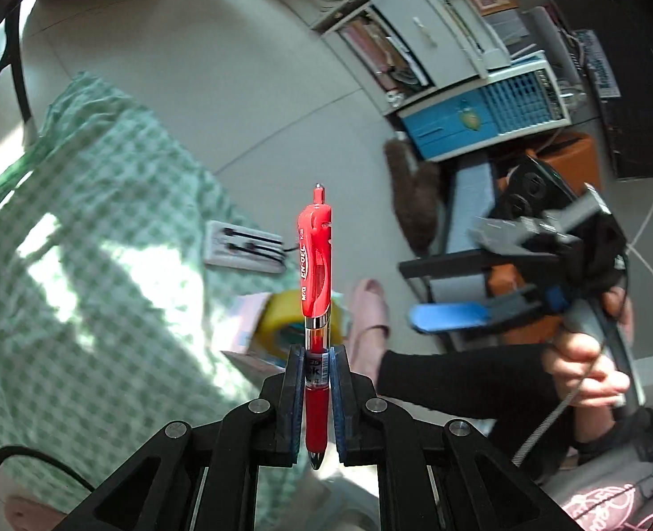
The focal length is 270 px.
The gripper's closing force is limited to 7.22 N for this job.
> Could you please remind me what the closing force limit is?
The closing force is limited to 7.22 N.
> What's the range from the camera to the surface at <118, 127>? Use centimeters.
26.4
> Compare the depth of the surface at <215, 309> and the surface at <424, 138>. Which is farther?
surface at <424, 138>
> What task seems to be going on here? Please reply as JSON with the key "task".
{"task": "holding a red pen upright in a gripper"}
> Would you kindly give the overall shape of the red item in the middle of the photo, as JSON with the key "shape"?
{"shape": "long thin cylinder"}
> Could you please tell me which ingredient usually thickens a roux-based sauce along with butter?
Flour
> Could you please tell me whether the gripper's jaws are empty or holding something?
Holding something
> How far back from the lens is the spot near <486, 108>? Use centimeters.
70.6
